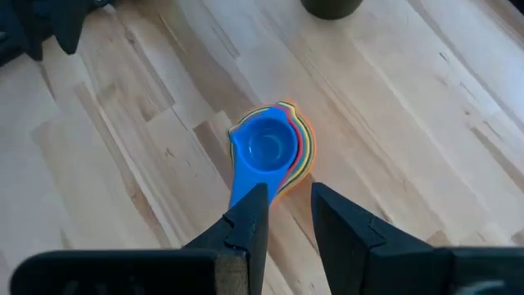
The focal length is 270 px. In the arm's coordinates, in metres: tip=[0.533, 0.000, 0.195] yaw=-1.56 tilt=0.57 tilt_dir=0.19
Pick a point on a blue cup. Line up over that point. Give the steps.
Blue cup: at (266, 147)
Where the gripper would land: (297, 199)
Offset right in the picture ≈ -0.027 m
Offset up in the picture ≈ 0.046 m
Picture right, in the arm's axes = (cos(yaw), sin(yaw)) = (cos(-1.56), sin(-1.56)) = (0.011, -1.000)
Picture up, in the arm's axes = (-sin(yaw), cos(yaw)) = (1.000, 0.011)
Move = offset right × picture right + offset up × picture up = -0.027 × (0.011, -1.000) + 0.046 × (1.000, 0.011) = (0.046, 0.028) m
Goal = tip + move = (0.533, 0.000) + (0.046, 0.028) = (0.579, 0.028) m
Distance to move = √(0.046² + 0.028²) = 0.054 m
Lined up to begin with (within 0.02 m)? 0.054 ≥ 0.02, so no
